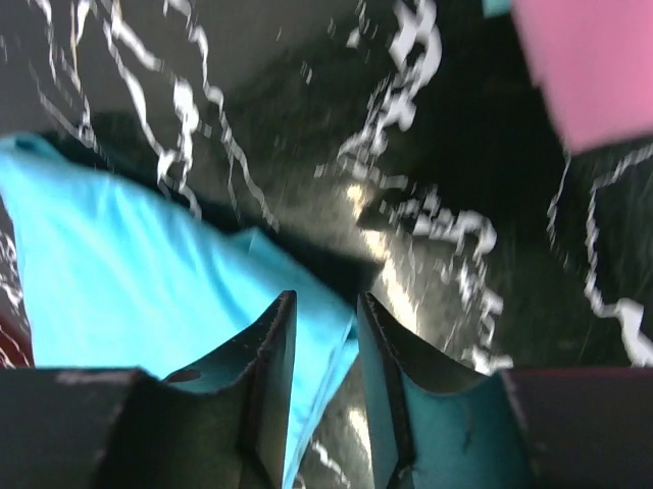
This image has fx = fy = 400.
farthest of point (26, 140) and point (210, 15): point (26, 140)
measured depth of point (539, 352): 17cm
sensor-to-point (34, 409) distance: 3cm
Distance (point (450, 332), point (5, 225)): 31cm
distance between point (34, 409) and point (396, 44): 14cm
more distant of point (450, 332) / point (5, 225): point (5, 225)
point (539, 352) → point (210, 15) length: 19cm
